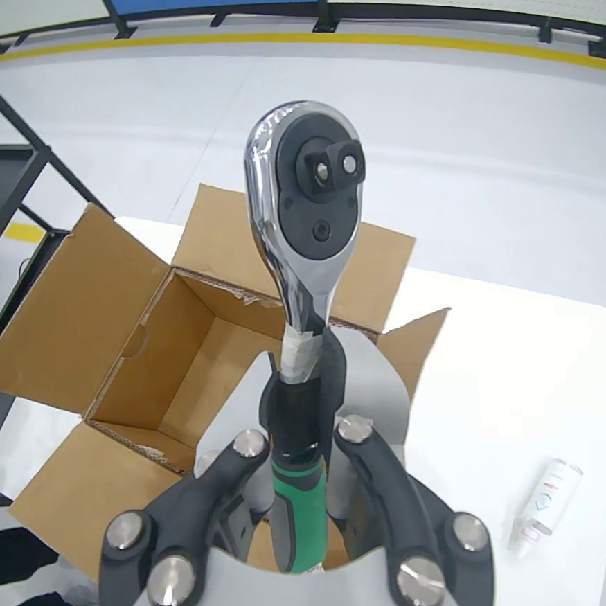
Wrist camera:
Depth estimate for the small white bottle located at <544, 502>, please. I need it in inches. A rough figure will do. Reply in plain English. The z-distance from the camera to the small white bottle located at <544, 502> is 16 inches.
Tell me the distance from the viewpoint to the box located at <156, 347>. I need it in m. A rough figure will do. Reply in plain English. The depth of the box located at <156, 347> is 0.47 meters.
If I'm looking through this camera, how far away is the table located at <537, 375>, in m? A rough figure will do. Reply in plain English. Seen from the camera, the table located at <537, 375> lies at a depth of 0.49 meters.
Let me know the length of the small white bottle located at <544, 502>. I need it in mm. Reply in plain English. In real life, the small white bottle located at <544, 502> is about 137 millimeters long.
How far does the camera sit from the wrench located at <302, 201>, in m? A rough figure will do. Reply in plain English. The distance between the lens and the wrench located at <302, 201> is 0.10 meters.
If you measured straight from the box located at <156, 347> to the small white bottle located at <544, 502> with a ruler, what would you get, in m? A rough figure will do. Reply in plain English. The distance from the box located at <156, 347> to the small white bottle located at <544, 502> is 0.55 meters.
